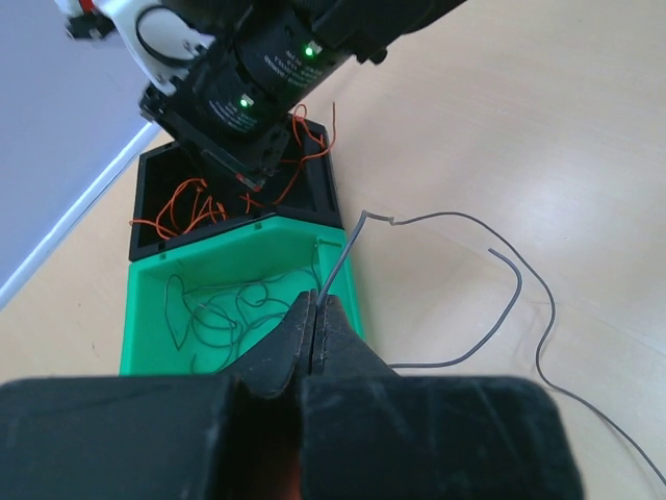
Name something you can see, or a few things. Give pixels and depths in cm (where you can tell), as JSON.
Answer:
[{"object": "black bin", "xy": [146, 198], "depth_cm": 38.0}, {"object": "green bin", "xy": [235, 234], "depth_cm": 31.9}, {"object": "thin dark grey cable", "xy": [511, 302]}]

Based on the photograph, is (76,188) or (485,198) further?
(76,188)

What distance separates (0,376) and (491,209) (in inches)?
21.36

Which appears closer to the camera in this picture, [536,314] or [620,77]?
[536,314]

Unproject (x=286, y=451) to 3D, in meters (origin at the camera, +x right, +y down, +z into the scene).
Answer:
(-0.007, 0.027, 0.056)

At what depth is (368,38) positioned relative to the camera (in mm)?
193

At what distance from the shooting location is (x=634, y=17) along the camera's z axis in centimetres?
37.7

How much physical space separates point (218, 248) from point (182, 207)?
0.373 ft

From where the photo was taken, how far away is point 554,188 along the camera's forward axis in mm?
336

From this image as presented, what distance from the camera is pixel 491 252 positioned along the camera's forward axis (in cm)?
33.1

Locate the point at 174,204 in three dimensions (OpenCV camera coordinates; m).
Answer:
(-0.161, -0.051, 0.403)

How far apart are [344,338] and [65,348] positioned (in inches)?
17.79

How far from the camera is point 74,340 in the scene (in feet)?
1.423

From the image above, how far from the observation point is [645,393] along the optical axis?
263 millimetres

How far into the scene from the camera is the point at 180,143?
0.306 m

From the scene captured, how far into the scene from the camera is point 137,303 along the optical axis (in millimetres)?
331

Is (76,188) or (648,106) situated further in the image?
(76,188)

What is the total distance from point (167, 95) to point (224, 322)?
0.660 feet
